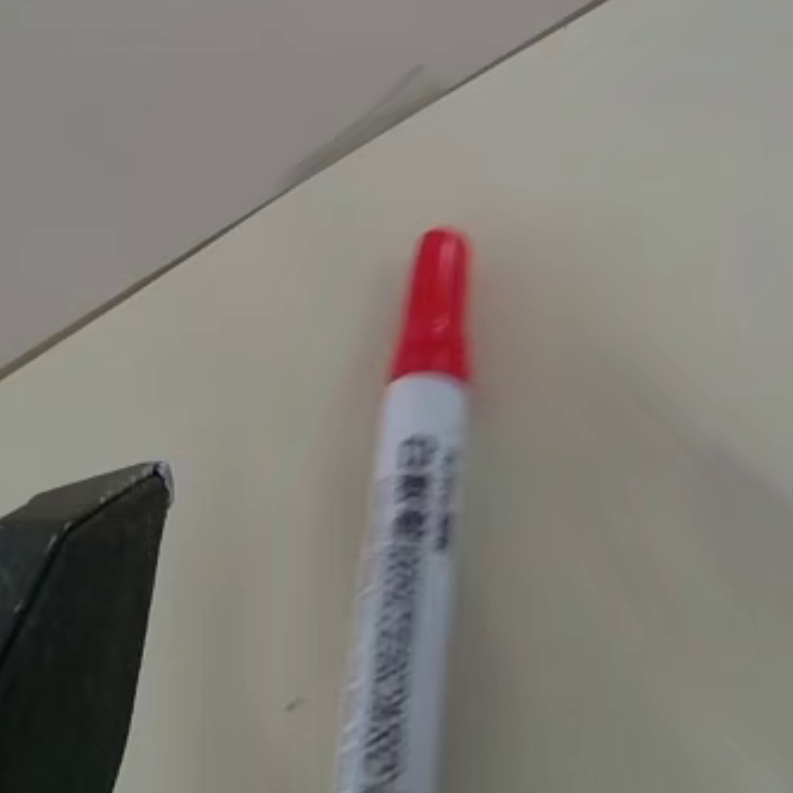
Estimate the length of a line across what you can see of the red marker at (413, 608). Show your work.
Real size ~ 1.4 cm
Endpoints: (359, 602), (449, 612)
Size in pixels = sqrt((449 - 359)**2 + (612 - 602)**2) = 91 px
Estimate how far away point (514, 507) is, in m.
0.154
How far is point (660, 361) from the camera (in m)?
0.161
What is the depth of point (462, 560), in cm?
15.2
